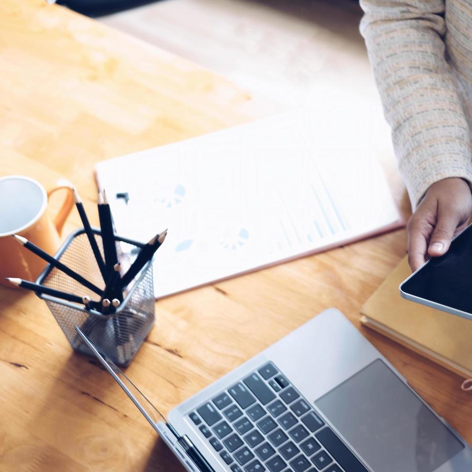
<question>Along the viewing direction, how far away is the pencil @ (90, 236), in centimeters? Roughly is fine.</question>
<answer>The pencil @ (90, 236) sits about 77cm away.</answer>
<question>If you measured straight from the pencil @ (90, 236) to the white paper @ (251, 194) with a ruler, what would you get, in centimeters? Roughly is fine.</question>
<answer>Around 21cm, point to point.</answer>
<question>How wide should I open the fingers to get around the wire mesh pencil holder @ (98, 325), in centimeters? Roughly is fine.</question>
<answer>About 9cm across.</answer>
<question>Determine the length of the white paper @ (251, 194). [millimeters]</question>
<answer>I'd guess 280mm.</answer>
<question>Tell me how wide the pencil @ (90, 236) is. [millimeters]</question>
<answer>About 6mm.</answer>
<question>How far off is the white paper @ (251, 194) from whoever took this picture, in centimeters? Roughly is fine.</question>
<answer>The camera is 94cm from the white paper @ (251, 194).</answer>
